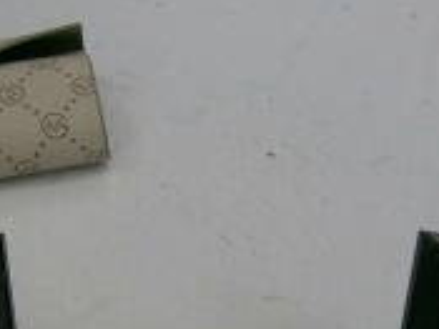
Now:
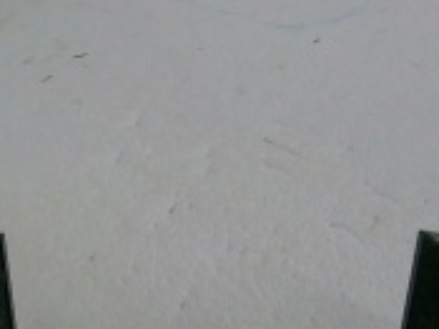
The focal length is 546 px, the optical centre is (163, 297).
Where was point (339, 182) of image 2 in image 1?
[174, 93]
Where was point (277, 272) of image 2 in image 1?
[126, 153]
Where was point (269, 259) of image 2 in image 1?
[120, 146]
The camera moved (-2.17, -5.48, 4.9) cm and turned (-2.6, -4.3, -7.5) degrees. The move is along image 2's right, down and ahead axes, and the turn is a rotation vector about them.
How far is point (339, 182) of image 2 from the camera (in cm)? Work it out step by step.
In image 1: (174, 93)
Lens distortion: small
With the camera's turn undone = (174, 93) rotated by (2.6, 4.3, 7.5) degrees = (245, 69)
Parallax in y = 69 - 182 = -113 px
Pixels from centre = 69 - 297 = -228 px
Depth = (focal length * move down - pixels from centre * move ahead) / parallax = (546 * (-5.48) - (-228) * 4.9) / (-113) = (-2992.08 - (-1117.2)) / (-113) = -1874.88 / (-113) = 16.6 cm
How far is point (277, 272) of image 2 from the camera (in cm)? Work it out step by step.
In image 1: (126, 153)
Lens distortion: small
With the camera's turn undone = (126, 153) rotated by (2.6, 4.3, 7.5) degrees = (188, 125)
Parallax in y = 125 - 272 = -147 px
Pixels from centre = 125 - 297 = -172 px
Depth = (focal length * move down - pixels from centre * move ahead) / parallax = (546 * (-5.48) - (-172) * 4.9) / (-147) = (-2992.08 - (-842.8)) / (-147) = -2149.28 / (-147) = 14.6 cm
